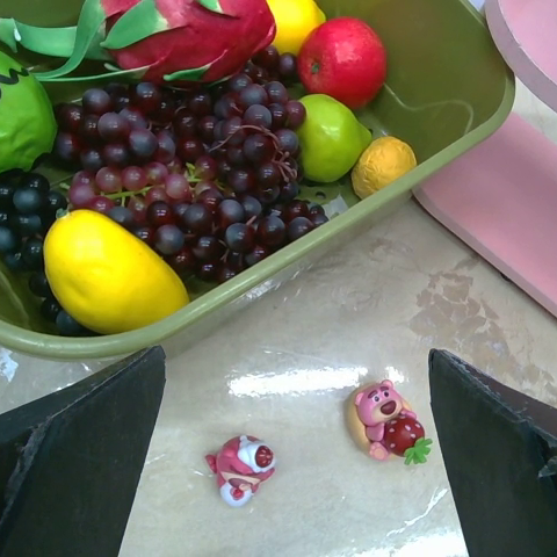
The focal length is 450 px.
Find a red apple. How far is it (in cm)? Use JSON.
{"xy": [340, 60], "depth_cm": 38.0}
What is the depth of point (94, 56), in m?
0.33
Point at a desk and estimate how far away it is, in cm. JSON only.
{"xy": [324, 313], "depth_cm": 40.6}
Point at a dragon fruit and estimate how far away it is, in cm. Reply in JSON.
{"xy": [202, 29], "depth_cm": 31.1}
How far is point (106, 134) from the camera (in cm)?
31.2
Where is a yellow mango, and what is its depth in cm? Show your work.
Pixel: (110, 273)
Opposite edges: (71, 317), (141, 241)
Span in pixels = √((141 - 71)² + (317 - 241)²) = 103 px
Actual span ≈ 6.1 cm
Distance = focal length × actual span / span in pixels = 450 × 6.1 / 103 = 26.7 cm
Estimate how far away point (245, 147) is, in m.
0.33
